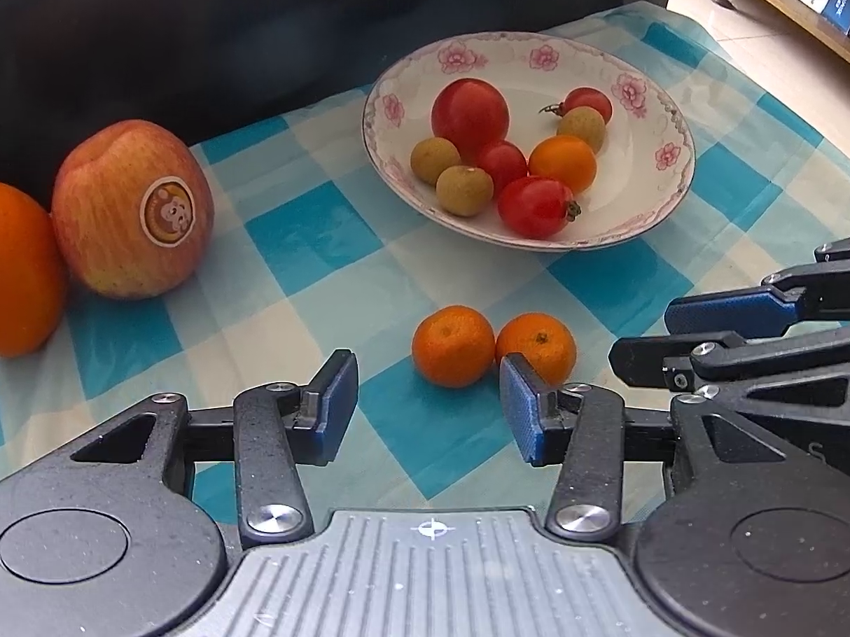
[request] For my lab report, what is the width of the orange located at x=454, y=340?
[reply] approx. 3.1 centimetres
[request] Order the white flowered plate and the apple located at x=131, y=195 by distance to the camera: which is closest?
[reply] the apple
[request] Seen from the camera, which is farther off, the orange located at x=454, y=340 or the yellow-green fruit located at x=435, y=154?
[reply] the yellow-green fruit
